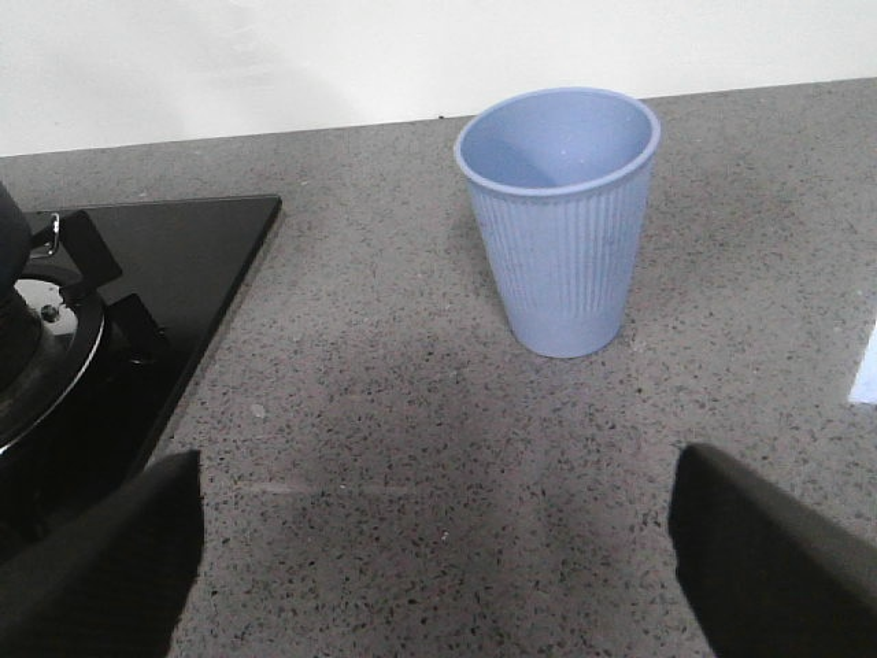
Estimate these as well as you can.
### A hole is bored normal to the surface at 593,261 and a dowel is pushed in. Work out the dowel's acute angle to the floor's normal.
Approx. 81 degrees.

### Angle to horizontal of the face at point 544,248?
Approx. 84 degrees.

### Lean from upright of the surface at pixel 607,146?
Approx. 11 degrees.

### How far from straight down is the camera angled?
Approx. 46 degrees.

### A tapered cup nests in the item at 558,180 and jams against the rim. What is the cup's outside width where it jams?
Approx. 7.6cm.

